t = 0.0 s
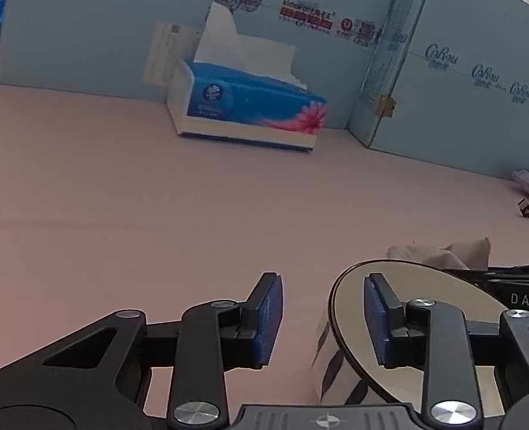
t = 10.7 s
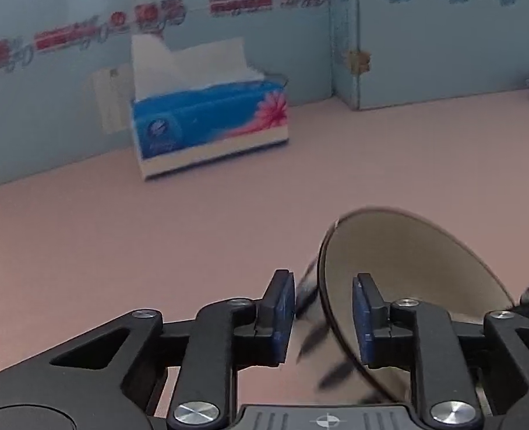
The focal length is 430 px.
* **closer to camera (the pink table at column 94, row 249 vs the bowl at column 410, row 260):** the bowl
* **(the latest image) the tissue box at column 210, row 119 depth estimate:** 41.0 cm
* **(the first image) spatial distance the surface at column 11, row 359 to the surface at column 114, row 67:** 38.0 cm
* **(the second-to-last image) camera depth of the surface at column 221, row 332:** 10.3 cm
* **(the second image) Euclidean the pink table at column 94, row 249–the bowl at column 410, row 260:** 24.9 cm
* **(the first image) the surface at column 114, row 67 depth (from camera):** 45.9 cm
